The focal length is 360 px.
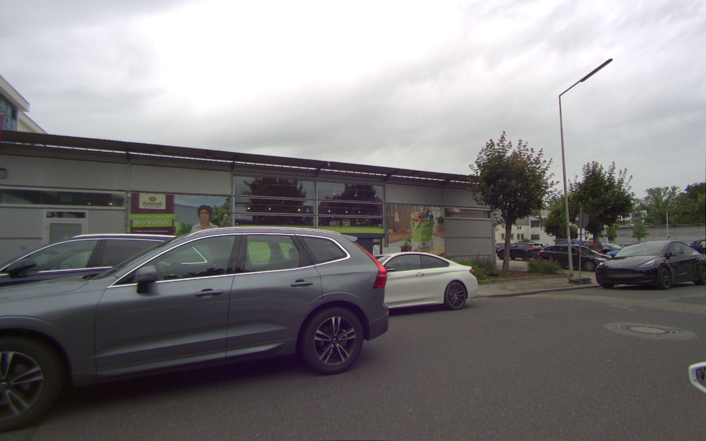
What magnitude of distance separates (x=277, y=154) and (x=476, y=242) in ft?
41.9

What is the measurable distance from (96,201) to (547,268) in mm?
19534

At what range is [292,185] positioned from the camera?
808 inches

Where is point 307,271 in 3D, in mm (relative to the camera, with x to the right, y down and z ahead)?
(-534, 519, 4043)

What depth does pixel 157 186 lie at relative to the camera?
46.2ft

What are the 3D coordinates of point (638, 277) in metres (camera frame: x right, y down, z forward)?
(9.25, 1.71, 11.84)

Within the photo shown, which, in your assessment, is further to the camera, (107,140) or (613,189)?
(613,189)

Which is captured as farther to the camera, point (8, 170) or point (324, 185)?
point (324, 185)

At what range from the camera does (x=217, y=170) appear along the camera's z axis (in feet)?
49.6

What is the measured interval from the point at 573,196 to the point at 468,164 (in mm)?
10814

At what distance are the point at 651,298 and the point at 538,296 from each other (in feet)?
8.15

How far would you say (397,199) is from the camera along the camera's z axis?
19.0 meters

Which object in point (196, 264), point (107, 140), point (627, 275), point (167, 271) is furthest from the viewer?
point (107, 140)

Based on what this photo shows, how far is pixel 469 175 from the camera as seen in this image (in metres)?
20.0

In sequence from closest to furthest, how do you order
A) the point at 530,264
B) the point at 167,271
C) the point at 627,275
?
1. the point at 167,271
2. the point at 627,275
3. the point at 530,264

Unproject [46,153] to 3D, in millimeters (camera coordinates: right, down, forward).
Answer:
(-10808, -2345, 12647)

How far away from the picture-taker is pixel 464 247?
20.9 meters

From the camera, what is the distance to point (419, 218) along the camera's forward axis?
63.9 ft

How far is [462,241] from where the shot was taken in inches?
819

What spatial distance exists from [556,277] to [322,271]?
14.3 metres

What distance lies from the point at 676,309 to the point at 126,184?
16.8 metres

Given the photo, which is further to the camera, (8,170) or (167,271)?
(8,170)

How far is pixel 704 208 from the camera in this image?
31767 mm
